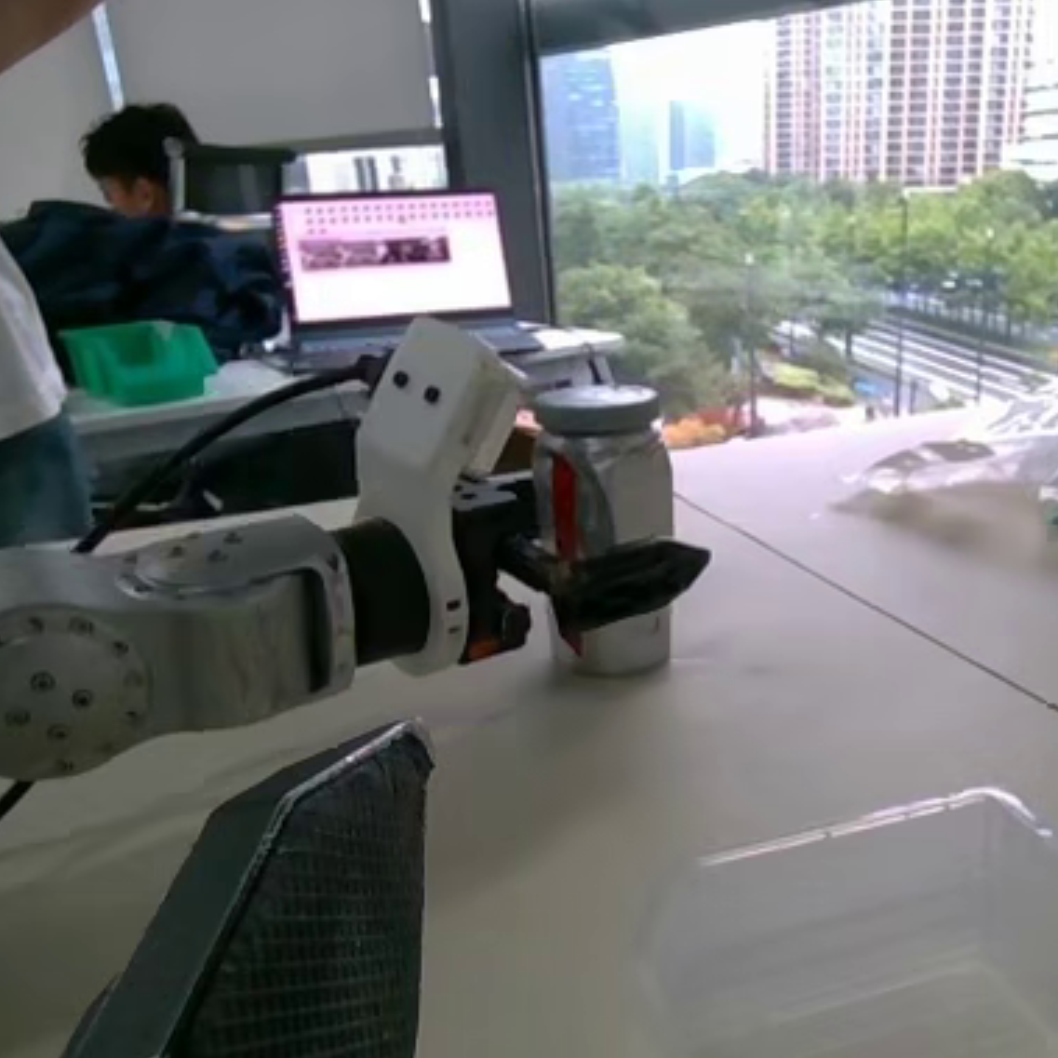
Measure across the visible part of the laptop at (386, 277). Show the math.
Actual span ≈ 32.4 cm
Opposite edges: (284, 284), (507, 269)
Apparent span = √((507 - 284)² + (284 - 269)²) = 224 px
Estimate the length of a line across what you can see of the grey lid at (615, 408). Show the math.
Actual span ≈ 5.0 cm
Opposite edges: (537, 414), (660, 406)
Apparent span = √((660 - 537)² + (414 - 406)²) = 123 px
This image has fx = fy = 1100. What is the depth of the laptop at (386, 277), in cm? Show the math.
Depth = focal length · actual span / apparent span = 1100 · 32.4 / 224 = 159.1 cm
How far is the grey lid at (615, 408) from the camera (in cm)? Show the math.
Depth = focal length · actual span / apparent span = 1100 · 5.0 / 123 = 44.7 cm
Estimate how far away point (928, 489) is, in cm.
68.8
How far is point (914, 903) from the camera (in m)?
0.29
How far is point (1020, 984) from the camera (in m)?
0.27
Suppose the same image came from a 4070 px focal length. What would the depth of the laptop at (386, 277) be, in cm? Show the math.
Depth = focal length · actual span / apparent span = 4070 · 32.4 / 224 = 588.7 cm
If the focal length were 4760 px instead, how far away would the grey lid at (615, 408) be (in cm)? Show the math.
Depth = focal length · actual span / apparent span = 4760 · 5.0 / 123 = 193.5 cm
